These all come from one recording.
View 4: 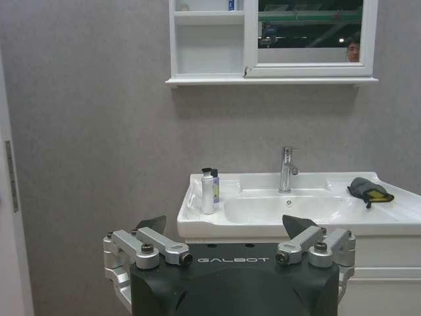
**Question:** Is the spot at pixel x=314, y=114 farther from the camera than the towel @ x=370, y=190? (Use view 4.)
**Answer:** yes

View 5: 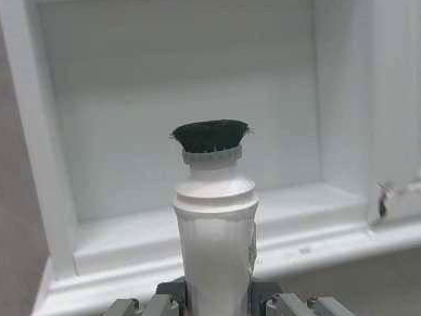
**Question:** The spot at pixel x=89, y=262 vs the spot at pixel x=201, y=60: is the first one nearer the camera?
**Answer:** yes

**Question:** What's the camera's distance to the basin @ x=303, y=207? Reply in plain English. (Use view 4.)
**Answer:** The estimated depth of the basin @ x=303, y=207 from the camera is 1030 millimetres.

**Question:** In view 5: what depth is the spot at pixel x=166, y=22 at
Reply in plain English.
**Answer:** The distance from the camera to the spot at pixel x=166, y=22 is 423 millimetres.

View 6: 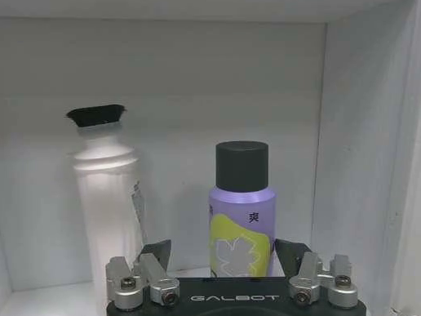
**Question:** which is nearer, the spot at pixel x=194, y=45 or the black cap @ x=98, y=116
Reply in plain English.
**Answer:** Looking at the spot at pixel x=194, y=45 and the black cap @ x=98, y=116, the camera sits closer to the black cap @ x=98, y=116.

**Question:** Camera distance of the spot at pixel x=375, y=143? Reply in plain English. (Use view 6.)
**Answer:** In camera coordinates, the spot at pixel x=375, y=143 has a depth of 215 millimetres.

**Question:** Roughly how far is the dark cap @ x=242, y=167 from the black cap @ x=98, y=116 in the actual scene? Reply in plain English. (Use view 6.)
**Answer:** In the real scene, the dark cap @ x=242, y=167 and the black cap @ x=98, y=116 are separated by 91 millimetres, point to point.

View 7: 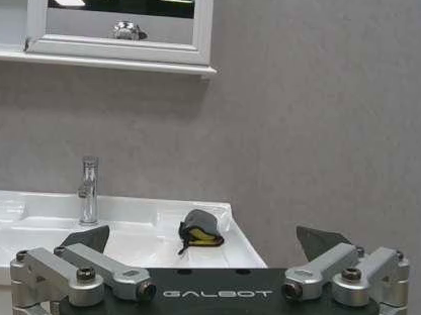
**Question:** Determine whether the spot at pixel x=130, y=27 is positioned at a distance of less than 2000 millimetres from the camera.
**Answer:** yes

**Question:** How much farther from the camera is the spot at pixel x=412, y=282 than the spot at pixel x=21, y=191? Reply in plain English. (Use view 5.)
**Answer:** Behind the spot at pixel x=21, y=191, at a greater camera distance, sits the spot at pixel x=412, y=282, by 125 millimetres.

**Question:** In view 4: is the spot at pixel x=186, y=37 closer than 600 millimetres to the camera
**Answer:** no

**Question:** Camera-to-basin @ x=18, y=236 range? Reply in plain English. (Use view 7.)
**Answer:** In camera coordinates, the basin @ x=18, y=236 has a depth of 1008 millimetres.

